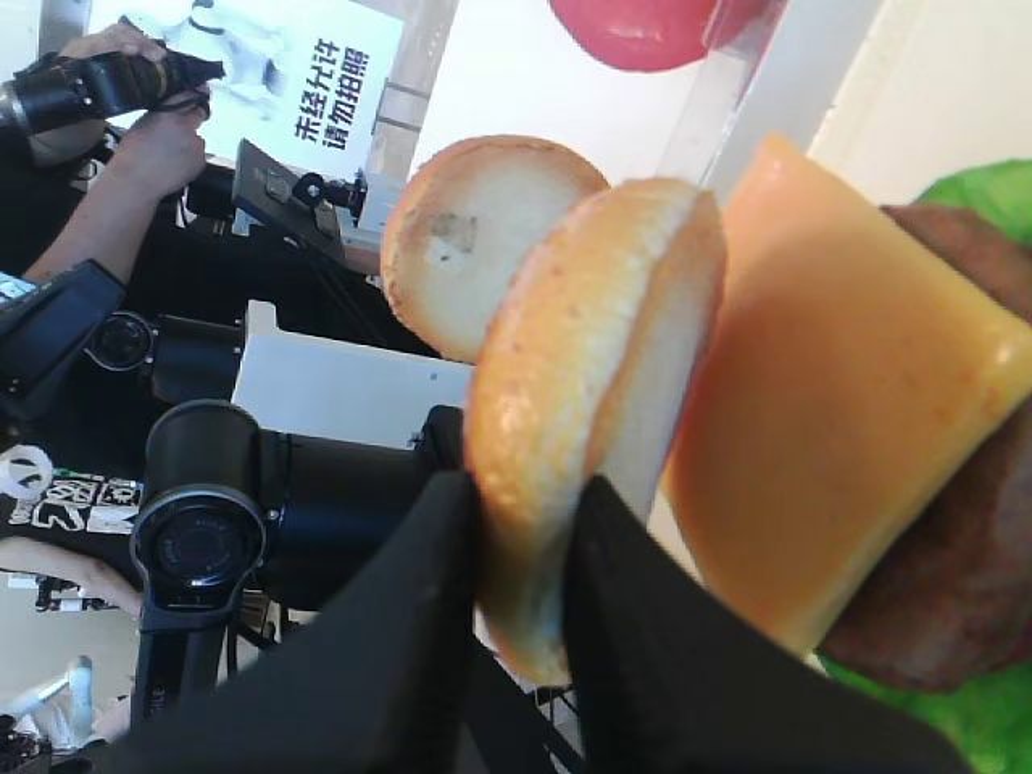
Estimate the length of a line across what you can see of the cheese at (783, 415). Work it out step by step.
True size ≈ 8.0 cm
Opposite edges: (687, 540), (917, 243)
Size in pixels = √((917 - 687)² + (540 - 243)²) = 376 px
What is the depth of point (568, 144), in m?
0.417
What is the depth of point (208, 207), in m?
1.613
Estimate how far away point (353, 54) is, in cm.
283.4
